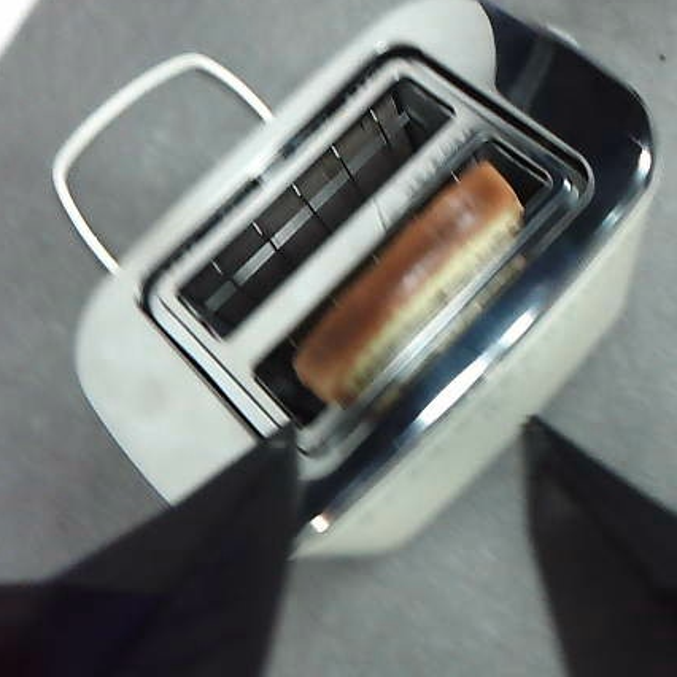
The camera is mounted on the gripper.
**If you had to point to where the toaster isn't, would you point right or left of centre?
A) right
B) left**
A) right

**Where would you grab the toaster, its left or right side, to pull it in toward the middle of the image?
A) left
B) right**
B) right

